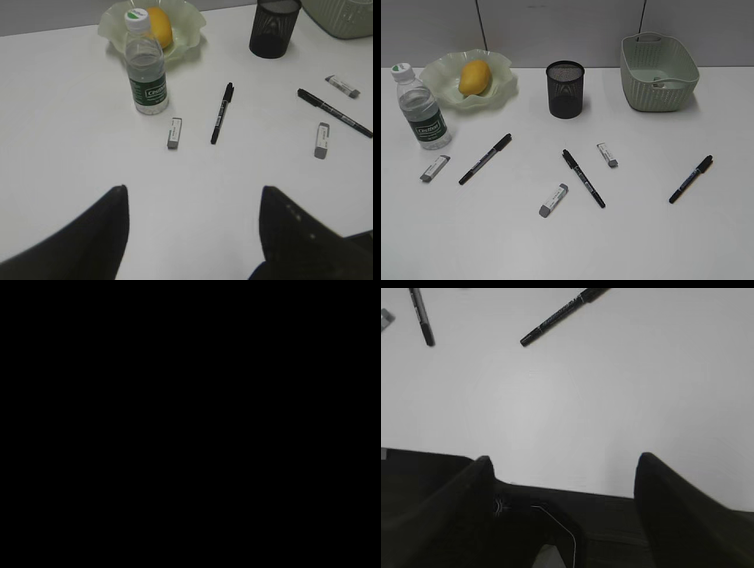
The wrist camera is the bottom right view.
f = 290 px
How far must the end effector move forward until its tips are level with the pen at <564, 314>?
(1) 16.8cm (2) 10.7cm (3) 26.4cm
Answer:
(3)
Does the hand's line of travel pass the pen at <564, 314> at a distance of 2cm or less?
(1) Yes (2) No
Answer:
(2)
